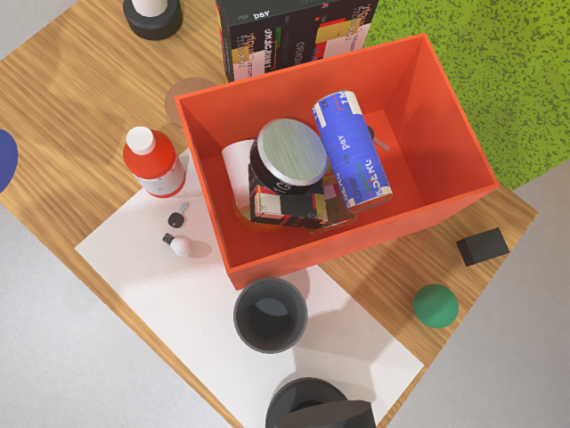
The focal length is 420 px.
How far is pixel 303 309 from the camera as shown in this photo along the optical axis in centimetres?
47.0

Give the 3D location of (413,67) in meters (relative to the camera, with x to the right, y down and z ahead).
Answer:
(0.163, -0.186, 0.532)

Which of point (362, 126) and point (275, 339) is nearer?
point (362, 126)

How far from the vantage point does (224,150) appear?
52.9 cm

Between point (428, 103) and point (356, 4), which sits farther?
point (428, 103)

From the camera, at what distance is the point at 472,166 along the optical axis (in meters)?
0.475

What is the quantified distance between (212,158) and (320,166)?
0.687ft

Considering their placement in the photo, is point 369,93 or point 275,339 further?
point 369,93

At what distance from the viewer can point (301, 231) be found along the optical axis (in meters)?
0.592

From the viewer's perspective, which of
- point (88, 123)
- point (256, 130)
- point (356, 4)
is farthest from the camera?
point (88, 123)

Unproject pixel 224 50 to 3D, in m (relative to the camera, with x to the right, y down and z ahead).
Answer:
(-0.075, -0.204, 0.526)

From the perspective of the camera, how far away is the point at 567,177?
143.2 cm

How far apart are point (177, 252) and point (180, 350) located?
0.126m

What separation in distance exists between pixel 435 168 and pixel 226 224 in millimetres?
292

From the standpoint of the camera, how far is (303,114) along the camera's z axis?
1.907 feet

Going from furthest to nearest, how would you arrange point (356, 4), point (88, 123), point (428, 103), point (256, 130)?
1. point (88, 123)
2. point (256, 130)
3. point (428, 103)
4. point (356, 4)

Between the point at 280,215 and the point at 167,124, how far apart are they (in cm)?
27.5

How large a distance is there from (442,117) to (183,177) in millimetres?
348

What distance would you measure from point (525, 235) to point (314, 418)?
127.6 cm

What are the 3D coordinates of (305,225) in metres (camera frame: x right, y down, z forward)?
(0.023, 0.013, 0.491)

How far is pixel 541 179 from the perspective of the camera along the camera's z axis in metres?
1.424

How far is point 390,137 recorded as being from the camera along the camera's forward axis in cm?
64.0

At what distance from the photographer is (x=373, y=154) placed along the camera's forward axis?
18.18 inches
